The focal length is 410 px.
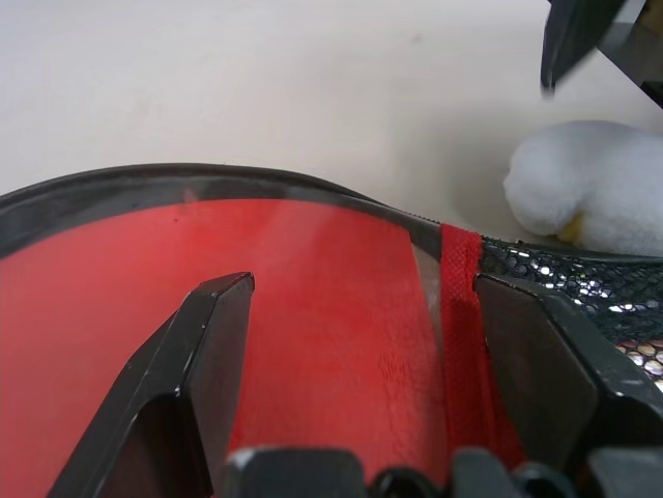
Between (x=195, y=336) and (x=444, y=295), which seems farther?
(x=444, y=295)

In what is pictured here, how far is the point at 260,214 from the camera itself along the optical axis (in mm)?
142

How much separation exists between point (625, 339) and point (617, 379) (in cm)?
5.3

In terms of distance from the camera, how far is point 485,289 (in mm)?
98

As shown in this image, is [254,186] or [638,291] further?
[254,186]

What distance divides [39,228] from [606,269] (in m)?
0.183

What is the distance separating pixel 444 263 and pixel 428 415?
43mm

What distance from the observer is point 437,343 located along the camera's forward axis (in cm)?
10.5

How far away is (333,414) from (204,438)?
4.1 centimetres

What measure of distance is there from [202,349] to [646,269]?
0.382 feet

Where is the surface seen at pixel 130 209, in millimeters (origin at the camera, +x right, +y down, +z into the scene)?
(-73, -15, 147)

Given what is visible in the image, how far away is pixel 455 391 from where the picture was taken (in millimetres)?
96

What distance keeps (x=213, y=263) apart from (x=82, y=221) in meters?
0.054

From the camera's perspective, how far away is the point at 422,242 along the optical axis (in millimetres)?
127

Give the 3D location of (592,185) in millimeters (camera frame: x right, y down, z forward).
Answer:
(85, -22, 132)

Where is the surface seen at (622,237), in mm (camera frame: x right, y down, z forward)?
(92, -4, 128)

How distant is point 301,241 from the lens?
0.437ft

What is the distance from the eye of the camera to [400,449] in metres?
0.093

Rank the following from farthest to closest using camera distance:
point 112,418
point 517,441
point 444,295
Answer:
point 444,295 > point 517,441 > point 112,418

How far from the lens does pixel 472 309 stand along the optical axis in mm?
107

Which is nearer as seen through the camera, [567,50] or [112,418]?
[112,418]

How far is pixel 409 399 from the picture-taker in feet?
0.322

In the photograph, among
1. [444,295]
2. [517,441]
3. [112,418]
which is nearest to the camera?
[112,418]
